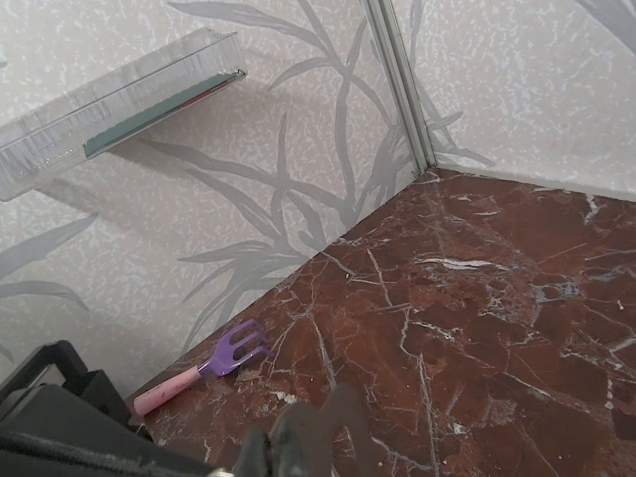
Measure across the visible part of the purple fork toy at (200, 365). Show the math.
True size ≈ 18.6 cm
Endpoints: (148, 390), (266, 335)
Apparent size = √((266 − 148)² + (390 − 335)²) = 130 px
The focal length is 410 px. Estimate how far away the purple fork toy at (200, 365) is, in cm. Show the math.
Depth = focal length × true size ÷ apparent size = 410 × 18.6 ÷ 130 = 58.7 cm
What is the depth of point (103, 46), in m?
0.597
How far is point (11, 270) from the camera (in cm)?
61.0
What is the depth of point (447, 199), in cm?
68.6
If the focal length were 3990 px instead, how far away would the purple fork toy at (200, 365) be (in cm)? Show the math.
Depth = focal length × true size ÷ apparent size = 3990 × 18.6 ÷ 130 = 570.9 cm
